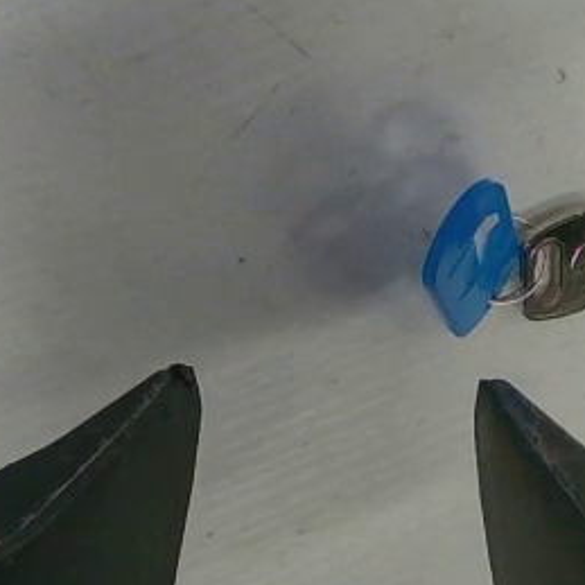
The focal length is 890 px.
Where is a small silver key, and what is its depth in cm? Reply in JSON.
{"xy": [583, 249], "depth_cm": 18.6}
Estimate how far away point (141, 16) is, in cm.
14.4
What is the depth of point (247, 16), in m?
0.15
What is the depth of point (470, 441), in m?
0.21
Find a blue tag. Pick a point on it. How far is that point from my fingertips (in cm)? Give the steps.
Where the fingertips would meet: pixel (331, 395), depth ≈ 14.9 cm
Blue tag: pixel (473, 258), depth ≈ 15.9 cm
Forward = object depth − fingertip depth = 15.9 − 14.9 = 1.0 cm
Right of the fingertips ≈ 2.5 cm
Down from the fingertips ≈ -2.3 cm
Total distance = √(forward² + right² + down²) = √(1.0² + 2.5² + (-2.3)²) = 3.5 cm
